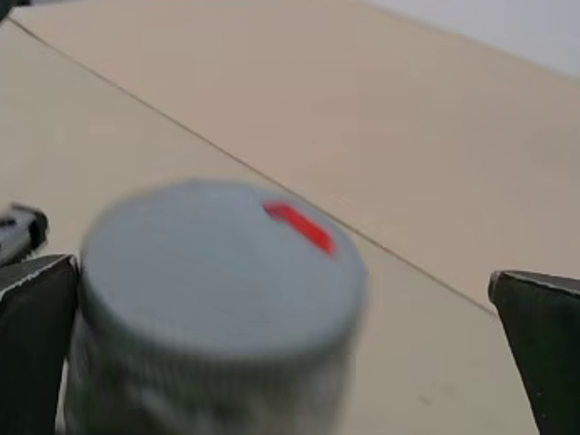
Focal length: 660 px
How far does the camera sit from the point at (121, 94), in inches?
approx. 20.6 in
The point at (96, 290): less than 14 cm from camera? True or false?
true
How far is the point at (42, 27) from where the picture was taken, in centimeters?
approx. 63.4 cm
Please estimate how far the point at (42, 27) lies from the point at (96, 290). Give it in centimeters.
approx. 60.7 cm
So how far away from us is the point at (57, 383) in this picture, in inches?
approx. 3.4 in
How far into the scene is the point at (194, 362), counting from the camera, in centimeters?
approx. 9.8 cm
